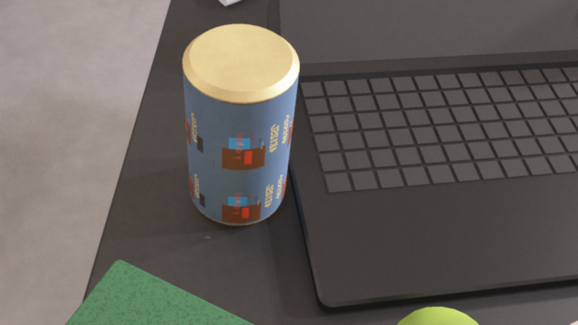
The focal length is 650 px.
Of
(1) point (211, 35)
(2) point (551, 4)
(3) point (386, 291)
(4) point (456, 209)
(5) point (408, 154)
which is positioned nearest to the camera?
(1) point (211, 35)

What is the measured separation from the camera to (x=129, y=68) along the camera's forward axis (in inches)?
64.26

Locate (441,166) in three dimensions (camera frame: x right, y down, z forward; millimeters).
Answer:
(110, 3, 468)

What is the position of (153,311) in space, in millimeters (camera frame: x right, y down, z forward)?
(-73, 80, 349)

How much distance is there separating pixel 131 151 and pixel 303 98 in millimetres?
136

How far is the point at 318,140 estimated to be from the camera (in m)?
0.475

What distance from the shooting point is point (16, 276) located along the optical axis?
1.228 m

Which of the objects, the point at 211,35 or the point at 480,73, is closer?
the point at 211,35

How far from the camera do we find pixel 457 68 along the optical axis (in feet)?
1.783

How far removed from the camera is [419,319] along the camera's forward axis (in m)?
0.346

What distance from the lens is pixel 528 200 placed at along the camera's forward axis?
455 mm

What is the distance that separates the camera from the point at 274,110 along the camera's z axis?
35.9 cm

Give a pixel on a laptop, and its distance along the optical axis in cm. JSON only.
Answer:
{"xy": [433, 146], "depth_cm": 48.0}

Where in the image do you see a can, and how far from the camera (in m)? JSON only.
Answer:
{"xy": [239, 120], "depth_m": 0.356}

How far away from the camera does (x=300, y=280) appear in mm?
413

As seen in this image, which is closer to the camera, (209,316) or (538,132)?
(209,316)

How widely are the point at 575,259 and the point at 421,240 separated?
10.2 cm

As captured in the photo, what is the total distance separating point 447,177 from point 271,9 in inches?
7.30

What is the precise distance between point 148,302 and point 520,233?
9.79 inches
